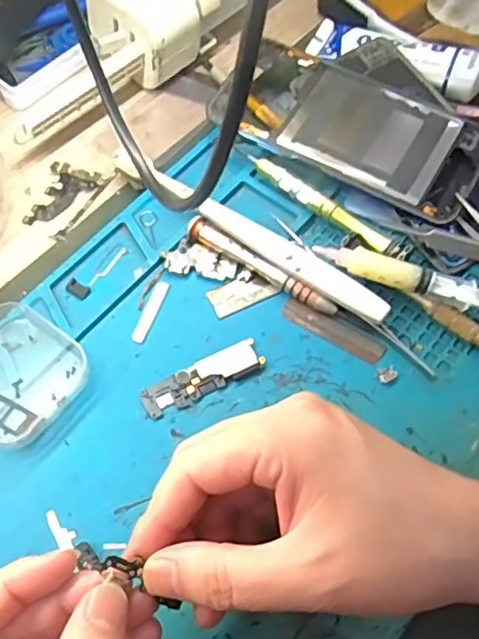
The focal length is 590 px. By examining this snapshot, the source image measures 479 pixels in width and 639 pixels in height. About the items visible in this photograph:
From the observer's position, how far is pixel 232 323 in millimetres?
322

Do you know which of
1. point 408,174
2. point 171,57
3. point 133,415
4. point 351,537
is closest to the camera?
point 351,537

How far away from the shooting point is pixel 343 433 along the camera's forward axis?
0.653 ft

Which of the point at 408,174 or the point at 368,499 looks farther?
the point at 408,174

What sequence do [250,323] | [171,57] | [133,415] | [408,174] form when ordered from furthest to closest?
[171,57] → [408,174] → [250,323] → [133,415]

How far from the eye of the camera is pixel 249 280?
33.4cm

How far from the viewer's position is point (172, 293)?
329 millimetres

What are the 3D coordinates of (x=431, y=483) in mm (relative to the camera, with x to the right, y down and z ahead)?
(64, 55, 198)

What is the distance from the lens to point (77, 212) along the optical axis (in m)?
0.360

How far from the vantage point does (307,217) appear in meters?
0.354

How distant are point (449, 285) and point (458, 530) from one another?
0.153 metres

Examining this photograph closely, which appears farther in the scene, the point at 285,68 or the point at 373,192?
the point at 285,68

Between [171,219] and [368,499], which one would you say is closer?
[368,499]

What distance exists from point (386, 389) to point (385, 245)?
0.267ft

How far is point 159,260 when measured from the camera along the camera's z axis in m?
0.335

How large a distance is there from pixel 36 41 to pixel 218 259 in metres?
0.228

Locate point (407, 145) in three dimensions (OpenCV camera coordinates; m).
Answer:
(0.096, -0.099, 0.360)

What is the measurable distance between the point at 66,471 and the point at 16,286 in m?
0.117

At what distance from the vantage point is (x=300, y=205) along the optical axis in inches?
13.91

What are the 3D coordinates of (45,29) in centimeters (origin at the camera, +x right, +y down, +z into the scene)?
(-13.8, -20.4, 42.8)

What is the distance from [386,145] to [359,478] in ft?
0.766

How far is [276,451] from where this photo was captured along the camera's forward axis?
0.647 ft

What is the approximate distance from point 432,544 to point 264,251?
0.610 ft
